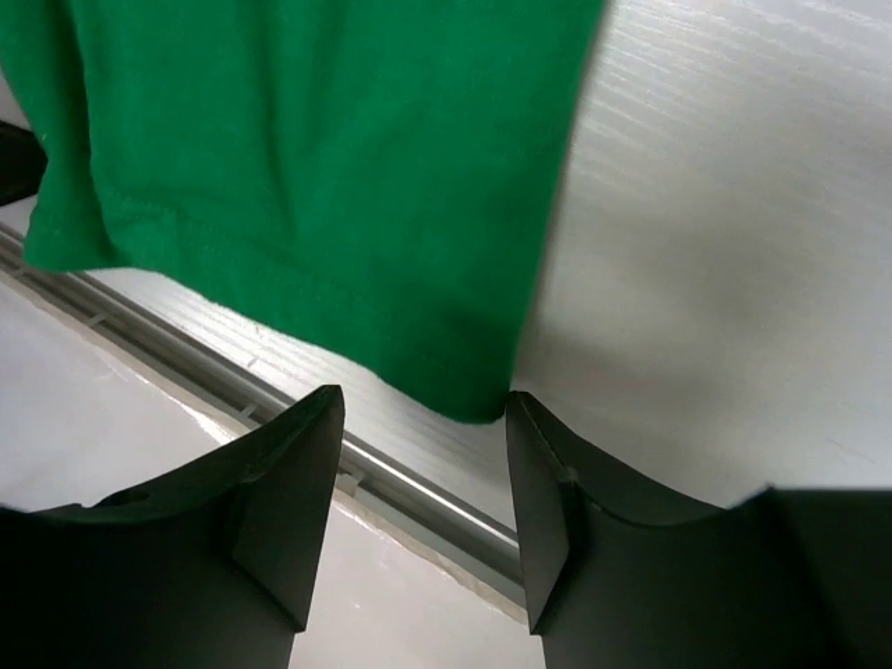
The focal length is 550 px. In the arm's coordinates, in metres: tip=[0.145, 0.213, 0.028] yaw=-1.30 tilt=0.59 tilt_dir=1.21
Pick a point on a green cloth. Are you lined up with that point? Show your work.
Green cloth: at (336, 166)
Spot straight below the gripper: (439, 386)
Error right in the image ≈ -0.030 m
Error up in the image ≈ 0.058 m
Image right, in the arm's axes = (cos(yaw), sin(yaw)) = (cos(-1.30), sin(-1.30)) = (0.267, -0.964)
Image up, in the arm's axes = (-sin(yaw), cos(yaw)) = (0.964, 0.267)
Move = error right × image right + error up × image up = -0.030 × (0.267, -0.964) + 0.058 × (0.964, 0.267) = (0.048, 0.044) m
Target = tip + move = (0.145, 0.213) + (0.048, 0.044) = (0.193, 0.257) m
Distance to move = √(0.048² + 0.044²) = 0.065 m
Lined up (within 0.02 m)? 0.065 ≥ 0.02, so no
